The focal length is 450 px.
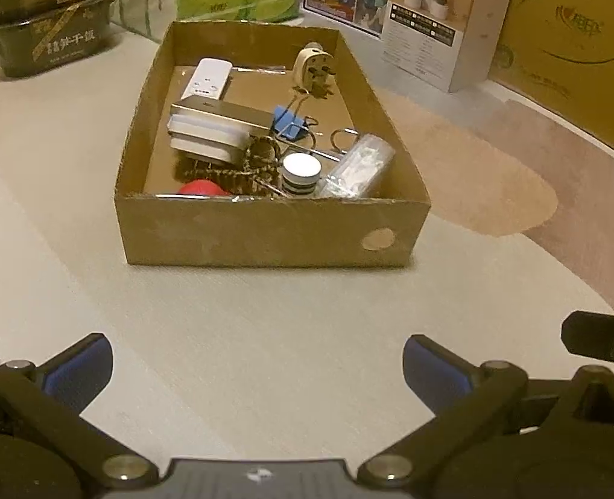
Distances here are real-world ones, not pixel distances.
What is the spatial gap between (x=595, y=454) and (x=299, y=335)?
0.24 metres

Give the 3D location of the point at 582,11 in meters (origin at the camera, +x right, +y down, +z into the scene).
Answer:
(0.406, -0.329, 0.489)

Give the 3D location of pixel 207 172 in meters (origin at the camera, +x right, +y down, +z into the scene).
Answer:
(-0.081, -0.063, 0.358)

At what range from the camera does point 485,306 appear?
33.0cm

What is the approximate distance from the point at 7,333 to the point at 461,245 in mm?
359

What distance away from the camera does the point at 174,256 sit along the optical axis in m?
0.30

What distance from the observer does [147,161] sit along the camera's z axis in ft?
1.22

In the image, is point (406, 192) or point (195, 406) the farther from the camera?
point (406, 192)

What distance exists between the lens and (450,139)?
0.49 meters

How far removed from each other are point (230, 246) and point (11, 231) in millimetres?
187

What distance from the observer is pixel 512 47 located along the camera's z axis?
0.60m

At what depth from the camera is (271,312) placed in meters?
0.30

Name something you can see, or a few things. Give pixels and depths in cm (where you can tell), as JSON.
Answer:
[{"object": "large brown shipping box", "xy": [595, 3], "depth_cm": 47.0}, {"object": "red ball", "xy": [199, 187]}, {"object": "small round tin", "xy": [301, 172], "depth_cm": 35.6}, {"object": "white remote", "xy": [205, 79], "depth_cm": 47.0}, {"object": "white plug adapter", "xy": [314, 70], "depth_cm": 49.0}, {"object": "open cardboard box", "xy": [271, 231], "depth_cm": 29.7}]

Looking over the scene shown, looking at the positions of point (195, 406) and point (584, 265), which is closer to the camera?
point (195, 406)

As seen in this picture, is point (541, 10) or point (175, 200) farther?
point (541, 10)

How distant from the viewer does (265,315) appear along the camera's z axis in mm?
298

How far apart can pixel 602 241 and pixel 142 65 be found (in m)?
0.60

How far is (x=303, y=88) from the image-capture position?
507 millimetres
